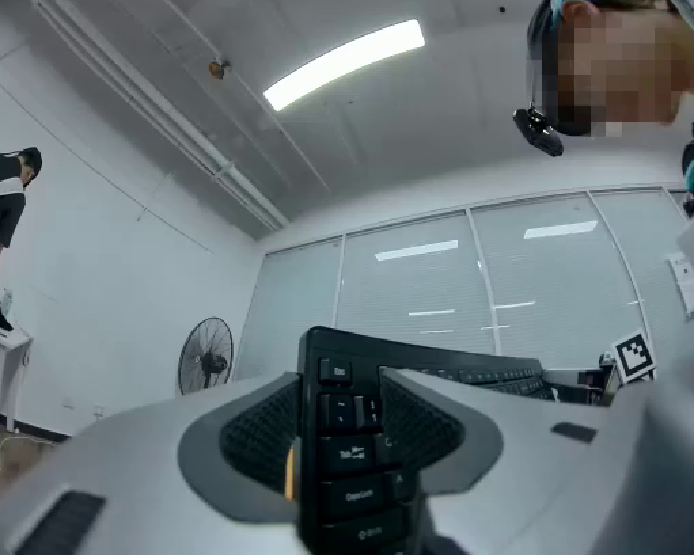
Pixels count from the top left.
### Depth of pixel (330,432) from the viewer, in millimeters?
78 millimeters

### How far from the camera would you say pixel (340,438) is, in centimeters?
7.8 centimeters

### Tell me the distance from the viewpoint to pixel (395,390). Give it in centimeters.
8.2 centimeters

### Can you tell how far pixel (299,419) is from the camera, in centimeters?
8.2 centimeters

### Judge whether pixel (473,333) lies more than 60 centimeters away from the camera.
Yes

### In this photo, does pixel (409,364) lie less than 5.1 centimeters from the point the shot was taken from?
No

